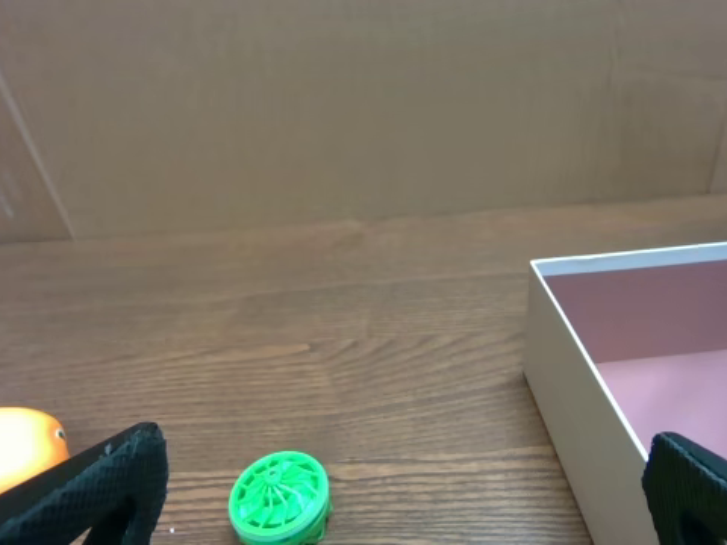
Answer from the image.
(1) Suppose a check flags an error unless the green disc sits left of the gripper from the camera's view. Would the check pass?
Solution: Yes
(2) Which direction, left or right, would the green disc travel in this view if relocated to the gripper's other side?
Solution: Right
